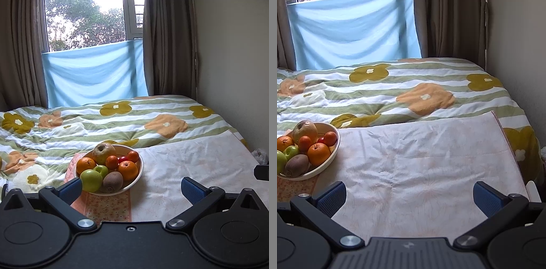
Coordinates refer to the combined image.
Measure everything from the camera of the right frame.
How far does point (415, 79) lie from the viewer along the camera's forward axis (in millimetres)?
1146

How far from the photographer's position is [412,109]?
2.963ft

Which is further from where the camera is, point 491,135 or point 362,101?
point 362,101

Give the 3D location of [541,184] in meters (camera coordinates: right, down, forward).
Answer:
(0.610, 0.233, 0.764)

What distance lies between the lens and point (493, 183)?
379mm

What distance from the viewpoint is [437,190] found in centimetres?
37.9

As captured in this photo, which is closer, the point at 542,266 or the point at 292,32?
the point at 542,266

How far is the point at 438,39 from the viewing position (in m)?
1.46

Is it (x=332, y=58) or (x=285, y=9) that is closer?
(x=285, y=9)

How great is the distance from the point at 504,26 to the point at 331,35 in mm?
1364

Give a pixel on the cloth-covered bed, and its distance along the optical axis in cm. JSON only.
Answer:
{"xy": [419, 164], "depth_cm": 43.3}

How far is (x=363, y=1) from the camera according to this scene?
132.2 cm

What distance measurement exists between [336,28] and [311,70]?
0.45 meters

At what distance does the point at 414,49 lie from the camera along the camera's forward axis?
1650 millimetres

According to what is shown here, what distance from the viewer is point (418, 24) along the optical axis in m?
1.39

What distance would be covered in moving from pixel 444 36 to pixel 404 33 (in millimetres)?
356

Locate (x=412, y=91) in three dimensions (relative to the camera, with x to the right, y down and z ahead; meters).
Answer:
(0.005, -0.230, 1.048)

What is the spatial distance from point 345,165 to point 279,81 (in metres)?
1.29
